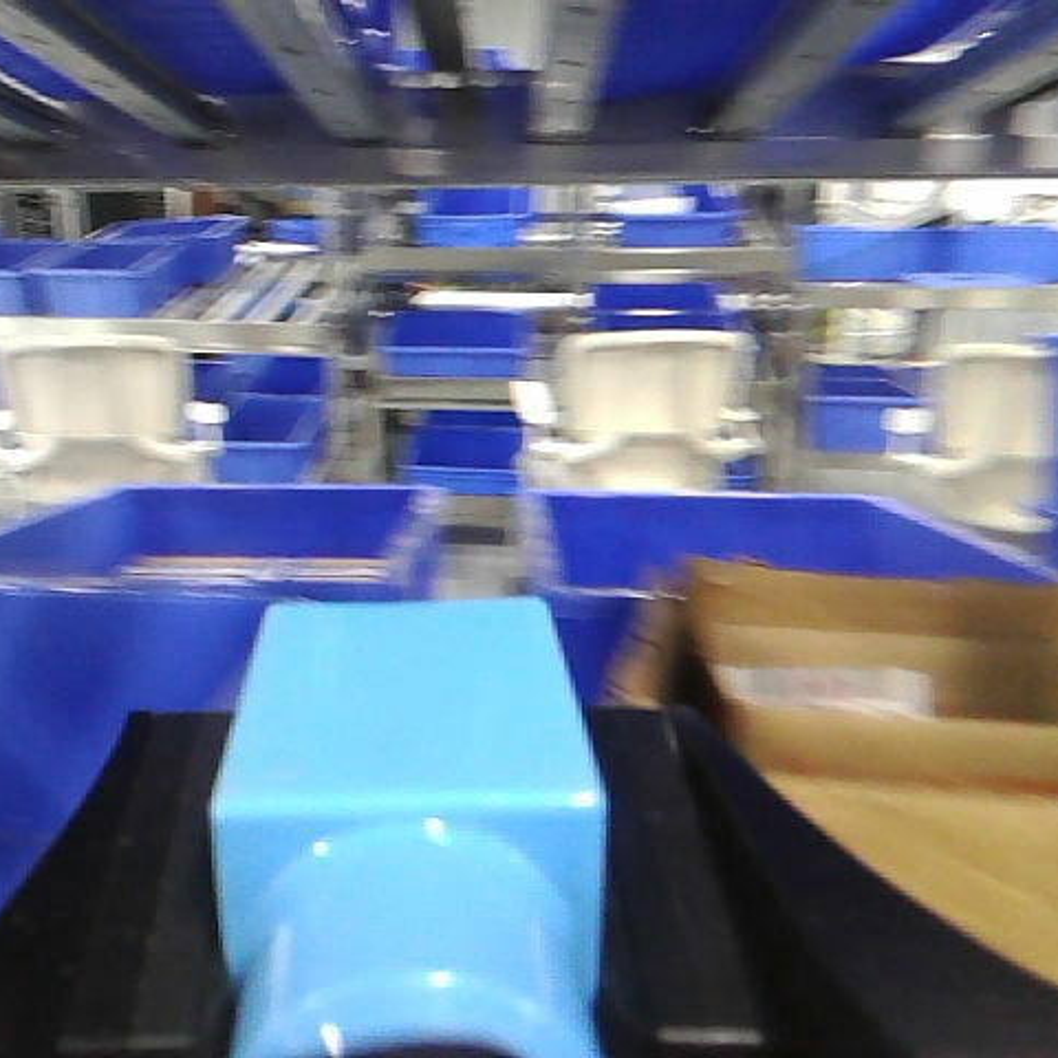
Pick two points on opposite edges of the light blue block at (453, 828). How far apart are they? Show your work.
Physical span: about 3.0 cm
Edges: (214, 828), (605, 828)
Span in the image = 605 - 214 = 391 px
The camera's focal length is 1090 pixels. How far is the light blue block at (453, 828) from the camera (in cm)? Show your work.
Distance from the camera = focal length * physical span / span in the image = 1090 * 3.0 / 391 = 8.4 cm
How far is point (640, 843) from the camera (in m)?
0.09
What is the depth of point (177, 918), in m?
0.08
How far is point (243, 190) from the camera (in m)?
0.94
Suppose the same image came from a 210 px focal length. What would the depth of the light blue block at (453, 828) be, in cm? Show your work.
Distance from the camera = focal length * physical span / span in the image = 210 * 3.0 / 391 = 1.6 cm
